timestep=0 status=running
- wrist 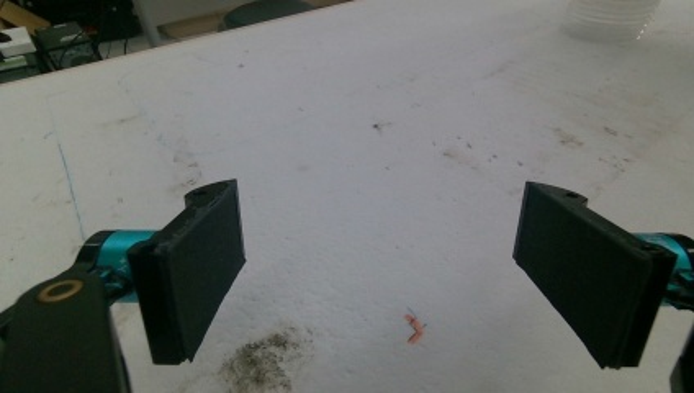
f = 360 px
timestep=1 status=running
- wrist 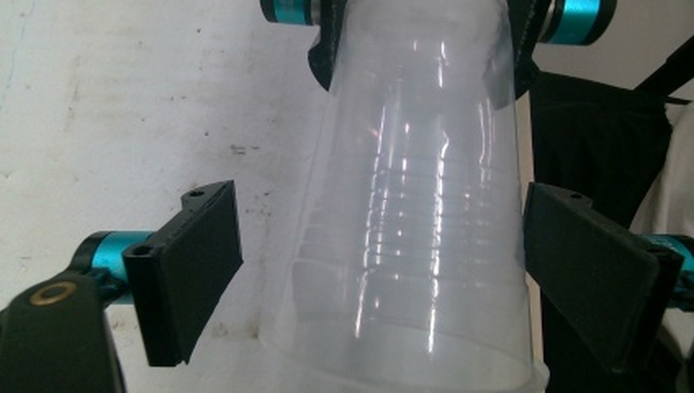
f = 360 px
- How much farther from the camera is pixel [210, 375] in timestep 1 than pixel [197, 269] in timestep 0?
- 0.095 meters
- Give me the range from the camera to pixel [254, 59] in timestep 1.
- approx. 0.217 meters
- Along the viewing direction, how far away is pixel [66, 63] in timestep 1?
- approx. 0.209 meters
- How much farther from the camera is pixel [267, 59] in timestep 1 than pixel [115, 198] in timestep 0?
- 0.032 meters
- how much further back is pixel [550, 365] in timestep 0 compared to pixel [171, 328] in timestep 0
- approx. 0.048 meters
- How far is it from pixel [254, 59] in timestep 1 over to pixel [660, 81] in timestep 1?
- approx. 0.610 meters
